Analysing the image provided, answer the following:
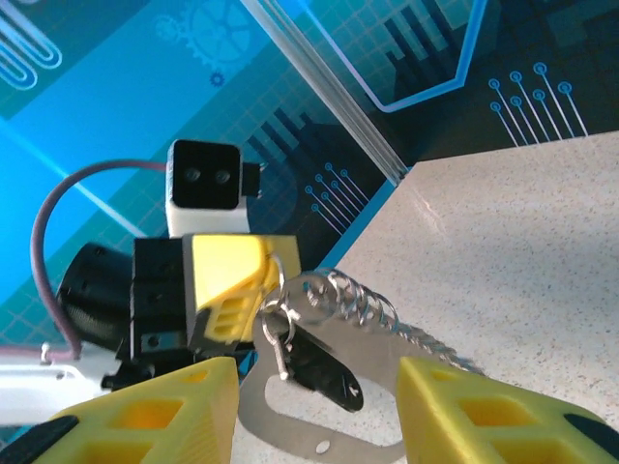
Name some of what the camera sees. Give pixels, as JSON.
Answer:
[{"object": "keyring", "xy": [359, 299]}, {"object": "key", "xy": [323, 376]}]

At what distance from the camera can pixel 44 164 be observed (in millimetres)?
636

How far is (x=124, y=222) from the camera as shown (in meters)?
0.70

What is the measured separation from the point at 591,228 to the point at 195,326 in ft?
1.54

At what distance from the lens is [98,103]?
666mm

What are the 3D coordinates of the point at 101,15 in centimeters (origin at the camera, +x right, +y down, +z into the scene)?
(-36.9, -38.7, 65.9)

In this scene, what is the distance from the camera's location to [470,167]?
70.7 centimetres

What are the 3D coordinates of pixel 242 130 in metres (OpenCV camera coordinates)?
(-0.142, -0.217, 0.784)

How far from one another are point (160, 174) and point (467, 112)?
57.7cm

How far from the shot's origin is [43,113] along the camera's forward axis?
631mm

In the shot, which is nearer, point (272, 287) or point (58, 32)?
point (272, 287)

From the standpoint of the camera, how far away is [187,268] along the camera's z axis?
17.8cm

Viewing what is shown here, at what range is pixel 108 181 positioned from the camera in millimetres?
681

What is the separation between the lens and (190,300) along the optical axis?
0.17 m

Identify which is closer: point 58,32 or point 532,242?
point 532,242

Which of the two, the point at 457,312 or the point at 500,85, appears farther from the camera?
the point at 500,85

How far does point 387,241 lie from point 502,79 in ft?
1.07

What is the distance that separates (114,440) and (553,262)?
1.633 feet
